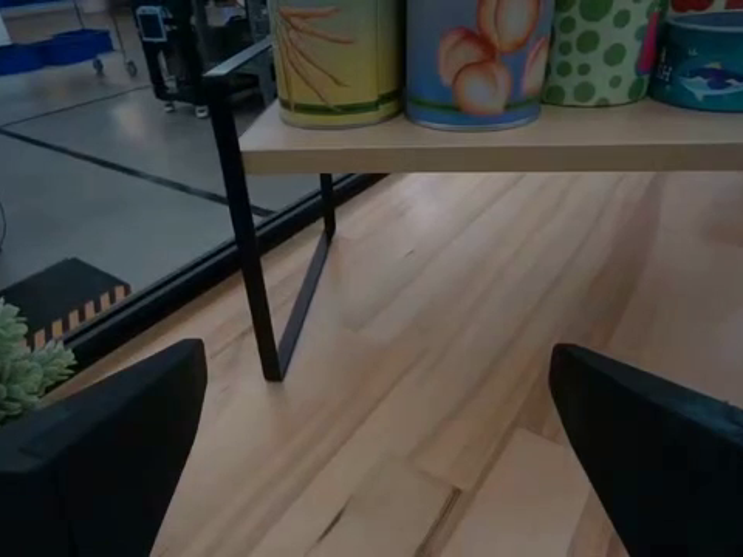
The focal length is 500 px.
Q1. Move the jaws to point at the green-dotted can @ <606, 44>: how far each way (millimetres)? A rough figure will do. Number only. Positive means right and up.
A1. 110, 81

Q2. Move the jaws to point at the low blue tuna can @ <740, 58>: how far each way (millimetres)? A rough figure will do. Number only. Count right and up as positive.
A2. 160, 74

Q3. Move the jaws to point at the yellow-labelled can @ <339, 58>: how far each way (millimetres)? A rough figure will do. Number only. Positive means right and up.
A3. -12, 74

Q4. Move the jaws to point at the peach can @ <480, 58>: how far each way (millimetres)? A rough figure will do. Number only. Count right and up as positive.
A4. 47, 73

Q5. Along the direction of approach, how far does the low blue tuna can @ <740, 58> lie ahead of the tips (millimetres)? A rough figure will do. Number only.
A5. 138

Q6. From where this photo was taken, how far away is the yellow-labelled can @ <339, 58> (millimetres)? A rough figure will do. Number only.
A6. 221

